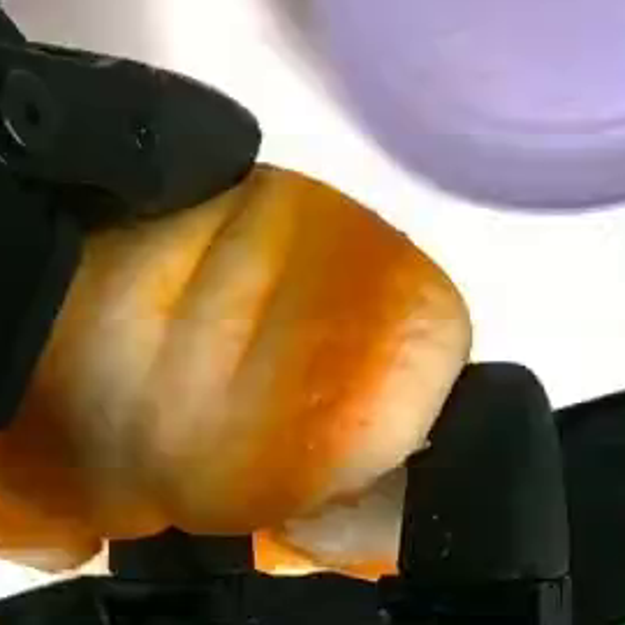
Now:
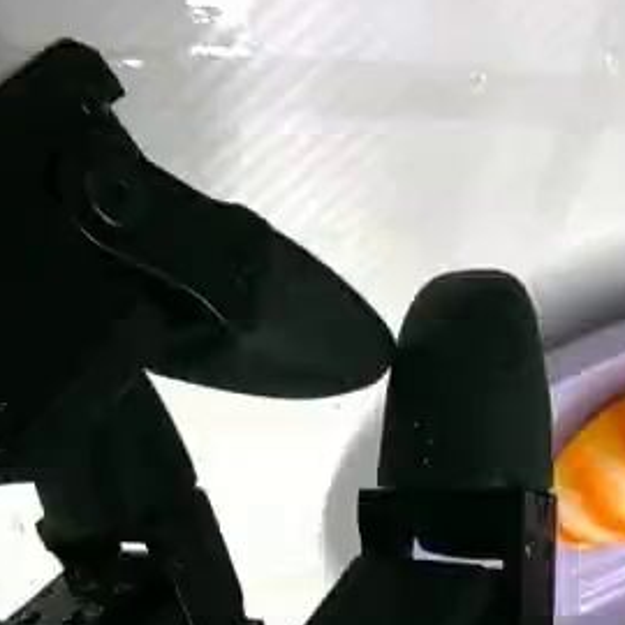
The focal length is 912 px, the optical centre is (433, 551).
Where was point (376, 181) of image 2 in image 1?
out of view
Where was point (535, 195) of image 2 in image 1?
out of view
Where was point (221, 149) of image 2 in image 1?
out of view
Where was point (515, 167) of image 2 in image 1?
out of view
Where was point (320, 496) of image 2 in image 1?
out of view
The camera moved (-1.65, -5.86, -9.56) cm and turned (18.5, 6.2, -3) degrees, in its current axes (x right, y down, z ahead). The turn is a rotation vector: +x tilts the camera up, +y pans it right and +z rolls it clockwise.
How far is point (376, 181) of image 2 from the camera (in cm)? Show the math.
Match in image 1: out of view, so can't triangulate
Depth by eye ~ 20.5 cm
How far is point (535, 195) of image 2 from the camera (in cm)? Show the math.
Match in image 1: out of view, so can't triangulate
Depth by eye ~ 22.4 cm
